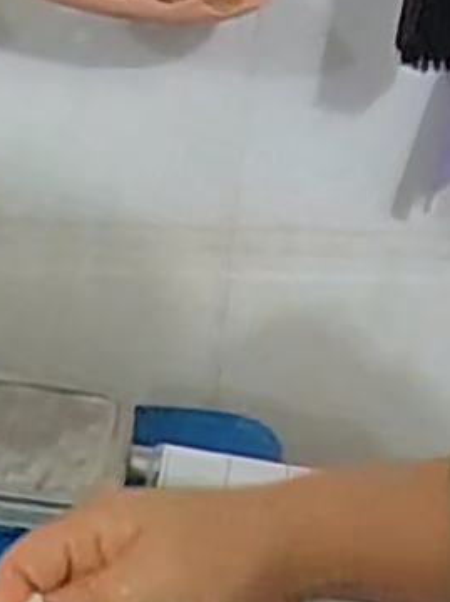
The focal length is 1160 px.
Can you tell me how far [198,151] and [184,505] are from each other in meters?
0.302

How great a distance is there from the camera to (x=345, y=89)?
664mm

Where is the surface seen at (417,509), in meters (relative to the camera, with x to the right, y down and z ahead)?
(0.074, 0.079, 0.451)

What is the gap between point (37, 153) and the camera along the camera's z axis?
0.688 meters

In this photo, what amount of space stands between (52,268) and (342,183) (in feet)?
0.633

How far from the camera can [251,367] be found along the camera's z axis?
2.645 feet

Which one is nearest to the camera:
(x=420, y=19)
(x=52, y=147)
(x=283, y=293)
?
(x=420, y=19)

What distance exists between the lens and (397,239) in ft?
2.441

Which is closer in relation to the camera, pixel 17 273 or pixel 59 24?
pixel 59 24

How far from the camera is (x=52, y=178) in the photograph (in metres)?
0.701

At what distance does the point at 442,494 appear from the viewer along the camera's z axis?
1.481ft

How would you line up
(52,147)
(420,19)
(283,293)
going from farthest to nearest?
(283,293) > (52,147) > (420,19)

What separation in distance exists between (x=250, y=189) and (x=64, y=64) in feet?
0.462

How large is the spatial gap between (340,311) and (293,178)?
115 millimetres

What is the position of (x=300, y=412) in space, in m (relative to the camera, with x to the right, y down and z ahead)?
(0.053, 0.077, 0.826)

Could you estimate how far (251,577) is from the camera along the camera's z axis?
435 mm

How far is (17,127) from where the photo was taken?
67.5 cm

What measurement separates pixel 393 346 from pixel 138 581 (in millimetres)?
409

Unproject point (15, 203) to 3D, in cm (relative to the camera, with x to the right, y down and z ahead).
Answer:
(-12.9, -6.1, 71.3)

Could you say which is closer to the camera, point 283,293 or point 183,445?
point 183,445

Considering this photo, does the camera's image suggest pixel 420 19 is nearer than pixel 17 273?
Yes

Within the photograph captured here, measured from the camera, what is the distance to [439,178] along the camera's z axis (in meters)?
0.702

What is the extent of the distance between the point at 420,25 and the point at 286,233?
0.180 m
